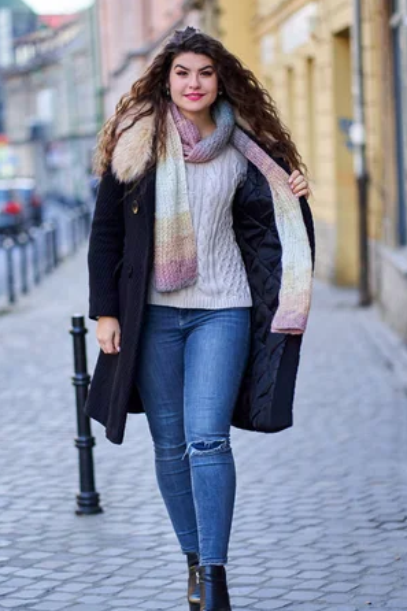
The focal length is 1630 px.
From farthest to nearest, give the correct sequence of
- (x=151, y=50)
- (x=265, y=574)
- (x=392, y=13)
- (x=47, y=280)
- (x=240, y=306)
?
1. (x=151, y=50)
2. (x=47, y=280)
3. (x=392, y=13)
4. (x=265, y=574)
5. (x=240, y=306)

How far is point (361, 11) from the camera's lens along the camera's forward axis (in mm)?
16635

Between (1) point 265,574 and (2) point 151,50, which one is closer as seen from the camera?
(1) point 265,574

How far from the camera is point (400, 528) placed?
21.9 feet

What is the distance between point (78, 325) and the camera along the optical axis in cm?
723

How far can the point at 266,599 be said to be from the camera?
221 inches

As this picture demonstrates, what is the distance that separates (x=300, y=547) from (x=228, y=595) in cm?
130

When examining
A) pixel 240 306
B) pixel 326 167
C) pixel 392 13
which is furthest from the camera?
pixel 326 167

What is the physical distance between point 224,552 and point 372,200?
1217 cm

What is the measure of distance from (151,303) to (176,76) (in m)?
0.71

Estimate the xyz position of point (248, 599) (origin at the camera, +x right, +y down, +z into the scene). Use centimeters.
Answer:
(16, 101, 561)

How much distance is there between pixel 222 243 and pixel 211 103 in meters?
0.45

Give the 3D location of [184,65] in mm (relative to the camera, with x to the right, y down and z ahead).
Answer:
(-60, -746, 5082)

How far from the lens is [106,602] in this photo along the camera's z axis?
18.6ft

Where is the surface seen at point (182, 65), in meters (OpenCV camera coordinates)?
(-0.06, -0.75, 5.09)

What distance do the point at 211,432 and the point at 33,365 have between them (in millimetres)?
8605

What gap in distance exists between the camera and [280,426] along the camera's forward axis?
4995 mm

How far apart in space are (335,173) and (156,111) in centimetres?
1493

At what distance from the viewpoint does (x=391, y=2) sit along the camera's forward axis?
14.8m

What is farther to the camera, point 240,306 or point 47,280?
point 47,280

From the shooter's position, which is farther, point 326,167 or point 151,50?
point 151,50

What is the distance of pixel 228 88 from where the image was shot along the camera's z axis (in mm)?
5105

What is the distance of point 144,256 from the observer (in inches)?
198
